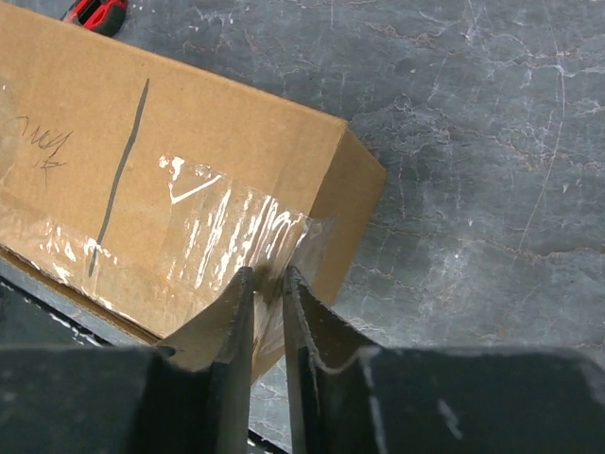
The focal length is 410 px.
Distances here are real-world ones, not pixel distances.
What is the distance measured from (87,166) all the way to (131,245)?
40mm

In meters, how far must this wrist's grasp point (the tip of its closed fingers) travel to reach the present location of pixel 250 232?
0.017

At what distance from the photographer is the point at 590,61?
10.15 inches

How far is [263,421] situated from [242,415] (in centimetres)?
25.3

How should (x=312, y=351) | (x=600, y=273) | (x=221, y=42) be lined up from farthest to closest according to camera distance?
(x=221, y=42)
(x=600, y=273)
(x=312, y=351)

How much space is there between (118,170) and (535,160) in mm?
246

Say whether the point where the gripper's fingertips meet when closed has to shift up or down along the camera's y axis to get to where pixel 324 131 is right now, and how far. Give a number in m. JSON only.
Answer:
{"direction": "up", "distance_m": 0.049}

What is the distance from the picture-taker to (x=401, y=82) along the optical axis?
288 mm

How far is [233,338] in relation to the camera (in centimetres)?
8.5

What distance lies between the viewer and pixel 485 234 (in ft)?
0.908

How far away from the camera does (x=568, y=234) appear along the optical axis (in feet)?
0.866

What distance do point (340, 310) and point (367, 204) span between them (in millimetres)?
94

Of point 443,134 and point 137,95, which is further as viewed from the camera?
point 443,134

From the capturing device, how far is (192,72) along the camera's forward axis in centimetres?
15.2

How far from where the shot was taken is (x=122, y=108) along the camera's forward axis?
0.162m

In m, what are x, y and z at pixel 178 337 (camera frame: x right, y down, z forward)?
(-0.026, 0.023, 0.083)

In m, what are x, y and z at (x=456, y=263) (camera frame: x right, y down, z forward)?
(0.103, 0.025, 0.283)

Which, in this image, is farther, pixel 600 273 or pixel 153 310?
pixel 600 273

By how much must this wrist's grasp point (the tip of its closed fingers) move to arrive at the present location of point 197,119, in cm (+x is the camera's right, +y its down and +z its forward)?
(-2.7, -5.8, 0.3)

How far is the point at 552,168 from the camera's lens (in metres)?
0.265

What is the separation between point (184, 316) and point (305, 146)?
80 millimetres

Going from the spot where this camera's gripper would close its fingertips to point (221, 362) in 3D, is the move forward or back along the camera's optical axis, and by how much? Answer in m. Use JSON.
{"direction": "back", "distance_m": 0.084}

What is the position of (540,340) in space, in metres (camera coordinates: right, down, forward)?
(0.151, 0.073, 0.271)

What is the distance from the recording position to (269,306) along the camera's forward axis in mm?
146

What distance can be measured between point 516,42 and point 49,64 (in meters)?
0.269

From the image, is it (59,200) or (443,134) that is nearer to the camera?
(59,200)

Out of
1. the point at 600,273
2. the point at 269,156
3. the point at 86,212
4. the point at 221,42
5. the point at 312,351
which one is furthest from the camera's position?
the point at 221,42
